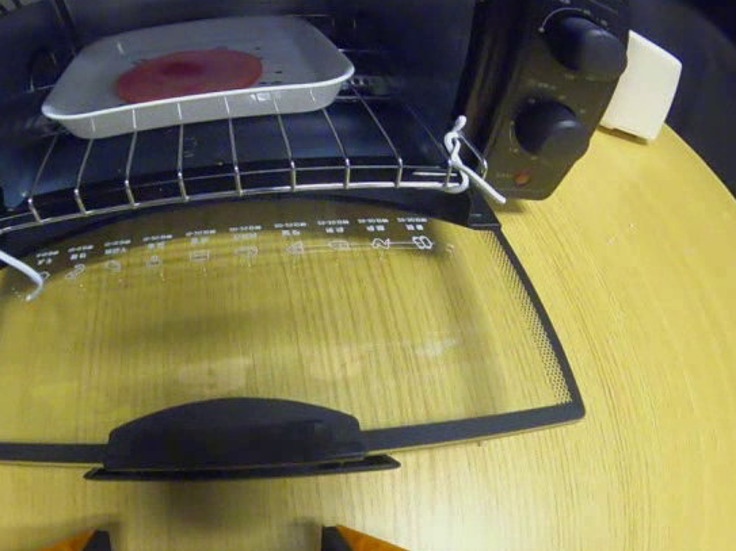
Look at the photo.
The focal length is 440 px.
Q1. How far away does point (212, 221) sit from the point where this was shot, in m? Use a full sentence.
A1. Point (212, 221) is at a depth of 0.234 meters.

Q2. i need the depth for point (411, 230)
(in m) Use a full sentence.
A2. Point (411, 230) appears at a camera distance of 0.253 meters.

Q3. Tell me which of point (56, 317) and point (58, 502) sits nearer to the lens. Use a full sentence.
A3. Between point (58, 502) and point (56, 317), the nearer to the camera turns out to be point (58, 502).

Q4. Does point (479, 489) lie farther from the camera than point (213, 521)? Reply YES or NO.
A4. YES.

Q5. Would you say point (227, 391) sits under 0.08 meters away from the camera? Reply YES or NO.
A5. NO.

